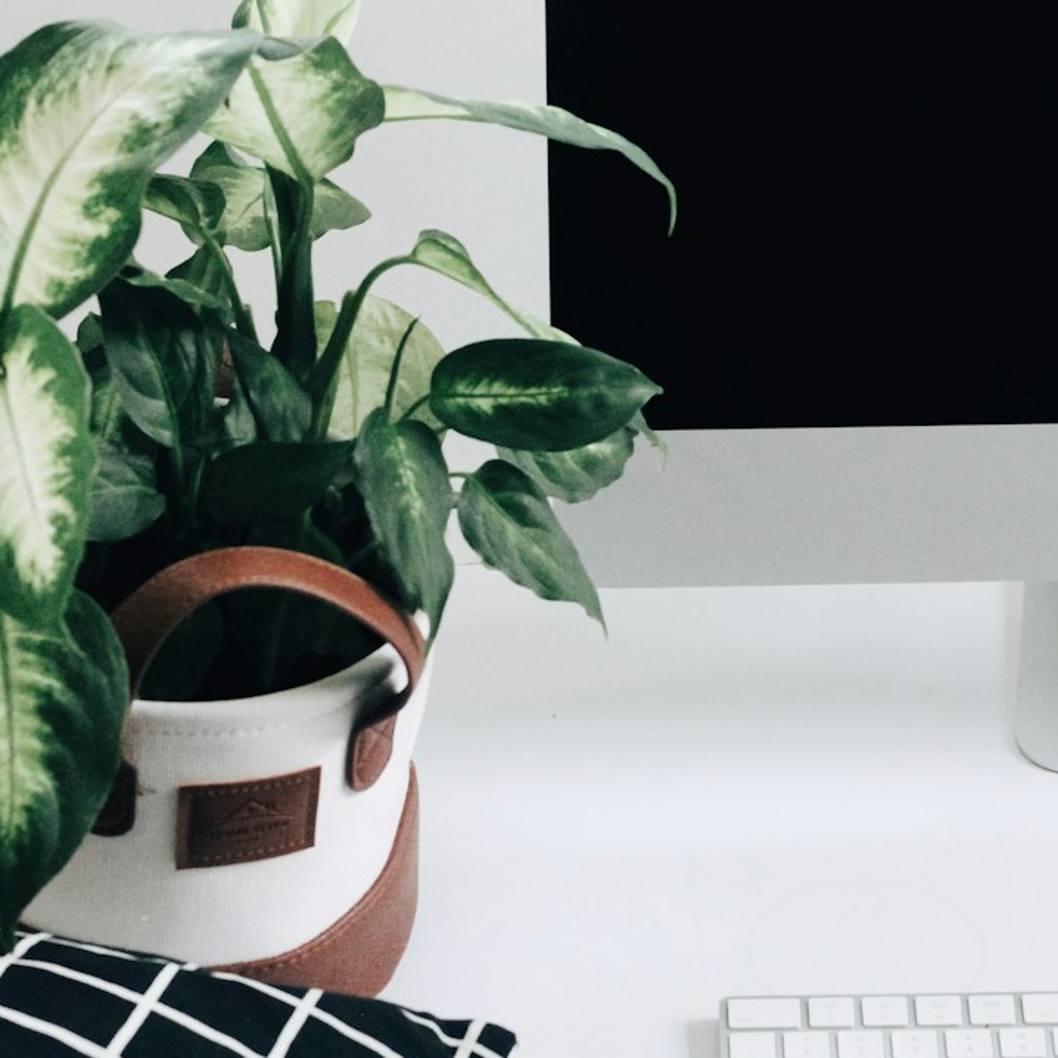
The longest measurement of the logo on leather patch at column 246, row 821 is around 4.4 cm.
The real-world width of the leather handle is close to 9.1 cm.
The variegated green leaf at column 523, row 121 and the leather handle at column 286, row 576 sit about 14.8 cm from each other.
